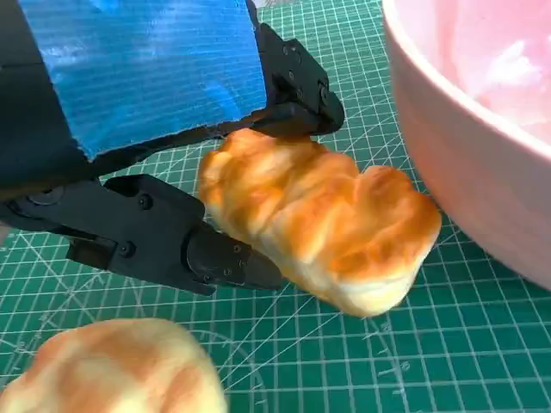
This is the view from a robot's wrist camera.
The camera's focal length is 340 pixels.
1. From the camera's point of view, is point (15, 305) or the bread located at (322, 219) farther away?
That's point (15, 305).
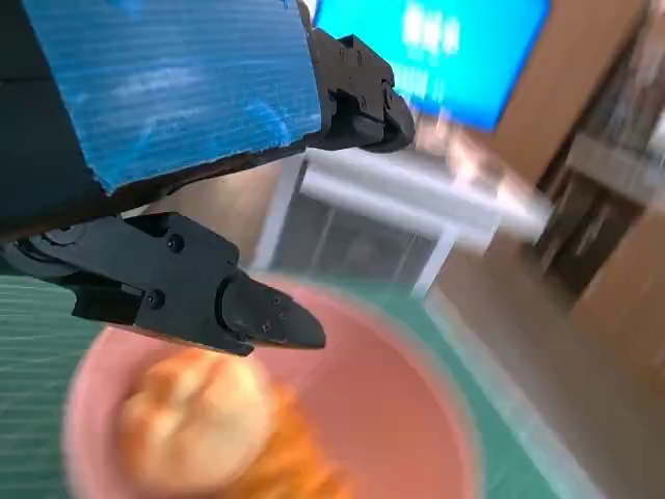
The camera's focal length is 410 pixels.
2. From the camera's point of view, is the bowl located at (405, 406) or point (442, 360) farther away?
That's point (442, 360).
